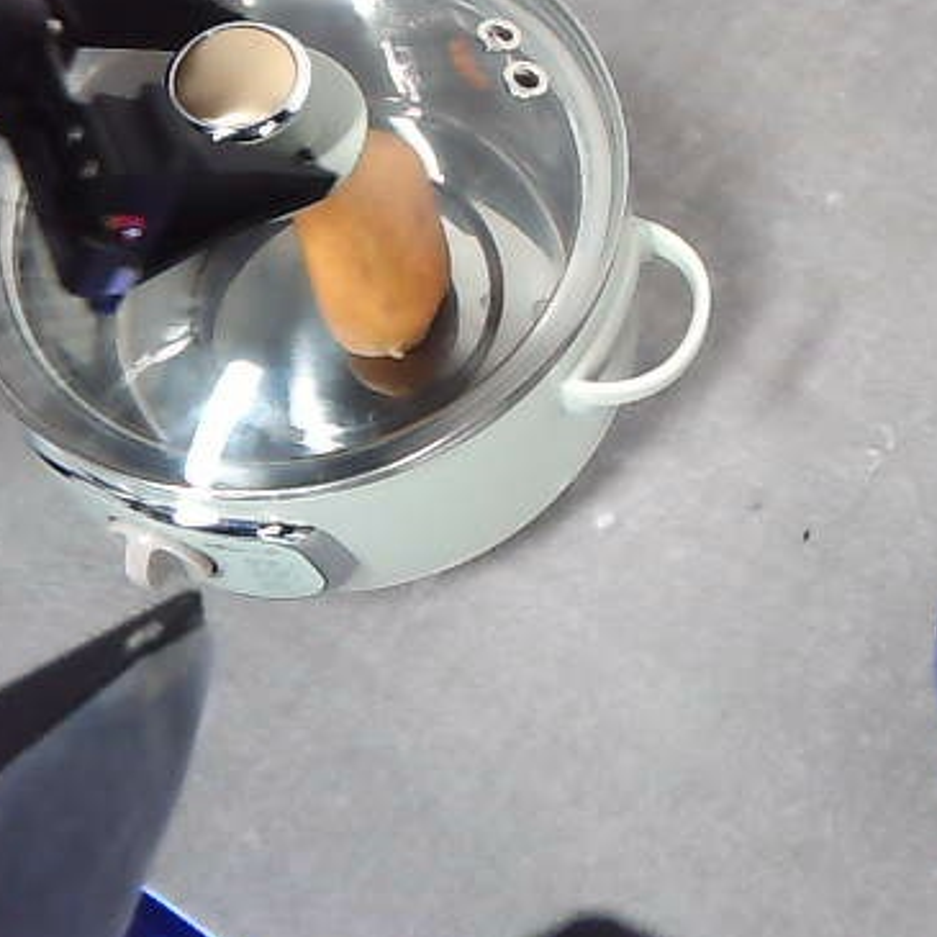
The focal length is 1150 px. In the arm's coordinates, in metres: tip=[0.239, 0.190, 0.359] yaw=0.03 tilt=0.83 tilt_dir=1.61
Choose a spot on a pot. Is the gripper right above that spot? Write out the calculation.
Pot: pixel (483, 504)
Where the gripper would land: (573, 864)
Offset right in the picture ≈ -0.035 m
Offset up in the picture ≈ 0.114 m
Picture right, in the arm's axes = (cos(yaw), sin(yaw)) = (cos(0.03), sin(0.03)) = (1.000, 0.030)
Picture up, in the arm's axes = (-sin(yaw), cos(yaw)) = (-0.030, 1.000)
Move = offset right × picture right + offset up × picture up = -0.035 × (1.000, 0.030) + 0.114 × (-0.030, 1.000) = (-0.038, 0.113) m
Target = tip + move = (0.239, 0.190) + (-0.038, 0.113) = (0.201, 0.303) m
Distance to move = √((-0.038)² + 0.113²) = 0.119 m
Lined up (within 0.02 m)? 0.119 ≥ 0.02, so no
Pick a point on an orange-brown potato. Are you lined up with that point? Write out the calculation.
Orange-brown potato: pixel (378, 257)
Where the gripper would land: (573, 864)
Offset right in the picture ≈ -0.076 m
Offset up in the picture ≈ 0.198 m
Picture right, in the arm's axes = (cos(yaw), sin(yaw)) = (cos(0.03), sin(0.03)) = (1.000, 0.030)
Picture up, in the arm's axes = (-sin(yaw), cos(yaw)) = (-0.030, 1.000)
Move = offset right × picture right + offset up × picture up = -0.076 × (1.000, 0.030) + 0.198 × (-0.030, 1.000) = (-0.082, 0.196) m
Target = tip + move = (0.239, 0.190) + (-0.082, 0.196) = (0.157, 0.386) m
Distance to move = √((-0.082)² + 0.196²) = 0.212 m
Lined up (within 0.02 m)? 0.212 ≥ 0.02, so no
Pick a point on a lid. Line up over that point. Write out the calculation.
Lid: pixel (483, 170)
Where the gripper would land: (573, 864)
Offset right in the picture ≈ -0.041 m
Offset up in the picture ≈ 0.260 m
Picture right, in the arm's axes = (cos(yaw), sin(yaw)) = (cos(0.03), sin(0.03)) = (1.000, 0.030)
Picture up, in the arm's axes = (-sin(yaw), cos(yaw)) = (-0.030, 1.000)
Move = offset right × picture right + offset up × picture up = -0.041 × (1.000, 0.030) + 0.260 × (-0.030, 1.000) = (-0.049, 0.259) m
Target = tip + move = (0.239, 0.190) + (-0.049, 0.259) = (0.190, 0.449) m
Distance to move = √((-0.049)² + 0.259²) = 0.264 m
Lined up before the move (within 0.02 m)? 0.264 ≥ 0.02, so no
